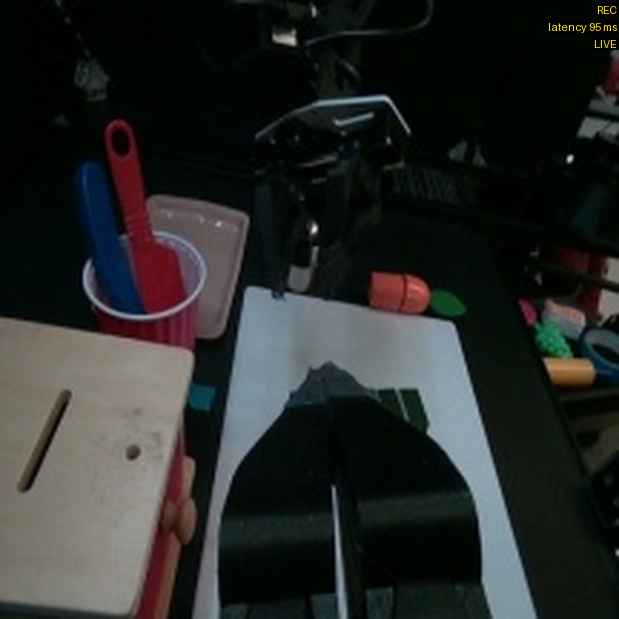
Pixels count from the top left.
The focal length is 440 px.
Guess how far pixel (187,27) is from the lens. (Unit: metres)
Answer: 1.033 metres
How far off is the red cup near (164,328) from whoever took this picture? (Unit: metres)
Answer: 0.423 metres
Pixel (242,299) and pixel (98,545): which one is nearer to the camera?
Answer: pixel (98,545)
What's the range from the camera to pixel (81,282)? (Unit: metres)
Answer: 0.637 metres
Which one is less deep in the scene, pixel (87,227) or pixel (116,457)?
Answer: pixel (116,457)
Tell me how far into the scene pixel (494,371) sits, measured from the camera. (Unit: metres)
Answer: 0.626 metres
